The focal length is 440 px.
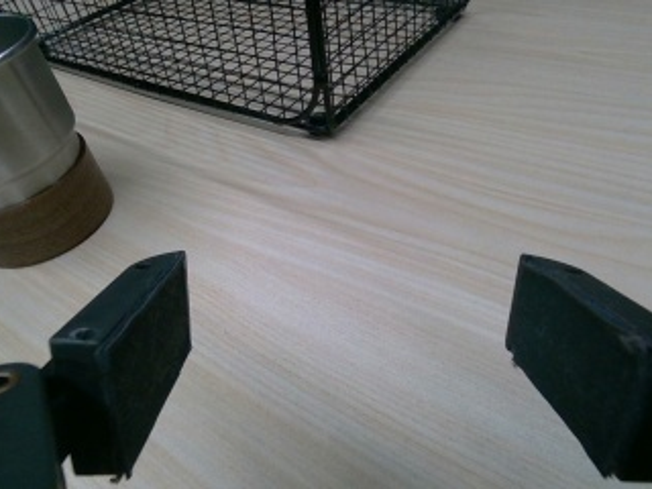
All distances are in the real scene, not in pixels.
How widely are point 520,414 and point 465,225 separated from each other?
0.083m

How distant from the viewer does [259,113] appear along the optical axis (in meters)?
0.260

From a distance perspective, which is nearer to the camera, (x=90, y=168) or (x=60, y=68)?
(x=90, y=168)

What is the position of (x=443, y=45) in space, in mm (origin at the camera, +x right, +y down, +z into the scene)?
(83, -141, 316)

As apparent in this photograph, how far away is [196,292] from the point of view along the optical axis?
0.587ft

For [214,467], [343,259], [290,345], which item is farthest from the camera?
[343,259]

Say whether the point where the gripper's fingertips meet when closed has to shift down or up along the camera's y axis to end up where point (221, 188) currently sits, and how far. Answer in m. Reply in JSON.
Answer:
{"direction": "up", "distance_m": 0.035}

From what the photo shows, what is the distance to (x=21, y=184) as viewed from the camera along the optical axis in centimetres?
17.4

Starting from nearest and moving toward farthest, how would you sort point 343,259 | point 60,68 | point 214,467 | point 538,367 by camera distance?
point 538,367
point 214,467
point 343,259
point 60,68

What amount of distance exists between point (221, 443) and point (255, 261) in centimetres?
7.5

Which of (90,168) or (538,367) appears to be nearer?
(538,367)

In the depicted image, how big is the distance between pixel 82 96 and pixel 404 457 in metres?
0.317

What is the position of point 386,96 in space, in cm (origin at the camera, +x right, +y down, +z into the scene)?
(3.7, -9.1, 27.5)

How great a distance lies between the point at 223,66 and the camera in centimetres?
29.2

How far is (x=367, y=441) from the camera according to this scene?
0.134 m

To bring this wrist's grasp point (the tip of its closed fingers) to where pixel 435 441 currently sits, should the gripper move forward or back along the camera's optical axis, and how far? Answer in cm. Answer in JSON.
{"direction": "forward", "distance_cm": 2.0}

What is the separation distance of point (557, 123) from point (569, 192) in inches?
2.27

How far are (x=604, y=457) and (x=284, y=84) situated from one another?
0.816 ft

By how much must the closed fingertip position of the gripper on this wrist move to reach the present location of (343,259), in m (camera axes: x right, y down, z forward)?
(0.004, 0.000, 0.073)

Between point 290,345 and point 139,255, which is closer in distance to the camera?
point 290,345

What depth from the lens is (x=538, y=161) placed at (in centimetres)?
22.0

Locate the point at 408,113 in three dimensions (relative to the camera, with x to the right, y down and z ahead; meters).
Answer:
(0.048, -0.076, 0.259)

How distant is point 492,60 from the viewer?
29.6 centimetres

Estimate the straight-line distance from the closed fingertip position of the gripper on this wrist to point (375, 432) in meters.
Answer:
0.057

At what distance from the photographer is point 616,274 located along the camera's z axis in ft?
0.559

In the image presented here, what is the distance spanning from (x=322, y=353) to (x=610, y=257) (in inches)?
4.64

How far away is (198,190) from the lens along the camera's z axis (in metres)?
0.225
